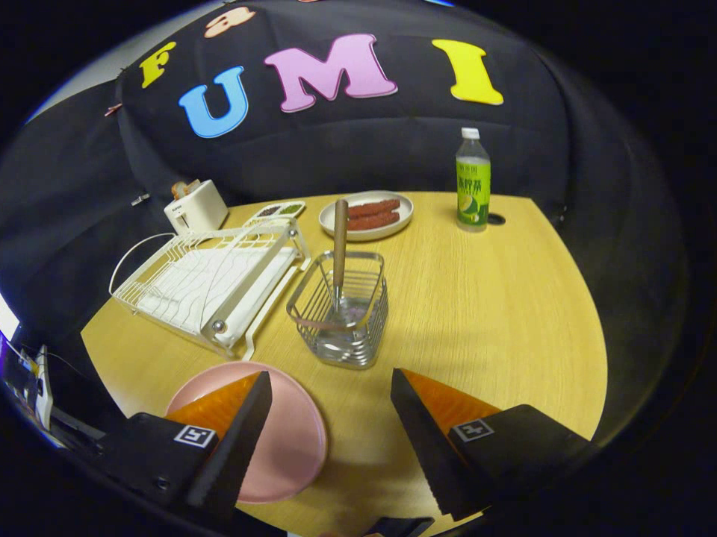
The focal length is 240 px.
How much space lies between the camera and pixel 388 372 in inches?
8.75

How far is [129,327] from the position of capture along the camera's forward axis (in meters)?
0.35

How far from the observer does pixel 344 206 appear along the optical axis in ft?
0.78

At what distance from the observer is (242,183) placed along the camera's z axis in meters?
0.73

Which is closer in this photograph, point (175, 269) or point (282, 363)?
point (282, 363)

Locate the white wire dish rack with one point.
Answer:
(213,280)

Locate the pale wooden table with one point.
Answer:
(490, 313)

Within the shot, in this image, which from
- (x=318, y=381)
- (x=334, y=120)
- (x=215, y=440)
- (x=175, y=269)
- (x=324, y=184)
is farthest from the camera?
(x=324, y=184)

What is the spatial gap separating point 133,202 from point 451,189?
1.27 m

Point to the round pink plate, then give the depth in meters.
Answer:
[287,441], 0.167 meters

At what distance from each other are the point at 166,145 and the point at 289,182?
24.49 inches

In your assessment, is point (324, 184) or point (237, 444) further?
point (324, 184)

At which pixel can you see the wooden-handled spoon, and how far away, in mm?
(339, 250), 238 mm

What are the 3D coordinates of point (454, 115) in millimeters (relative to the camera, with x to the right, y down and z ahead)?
(269, -464, 488)

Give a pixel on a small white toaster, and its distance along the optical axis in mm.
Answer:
[196, 206], 534 mm

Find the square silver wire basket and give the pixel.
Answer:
[342, 317]

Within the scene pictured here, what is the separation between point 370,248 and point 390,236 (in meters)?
0.05

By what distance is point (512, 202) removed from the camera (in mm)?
466

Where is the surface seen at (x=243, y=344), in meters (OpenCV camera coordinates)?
(-0.148, 0.114, 0.278)

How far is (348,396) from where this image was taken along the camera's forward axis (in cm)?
20.6

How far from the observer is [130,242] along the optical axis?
72.4 cm

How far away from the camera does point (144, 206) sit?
770 mm

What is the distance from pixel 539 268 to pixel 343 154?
1.916 ft
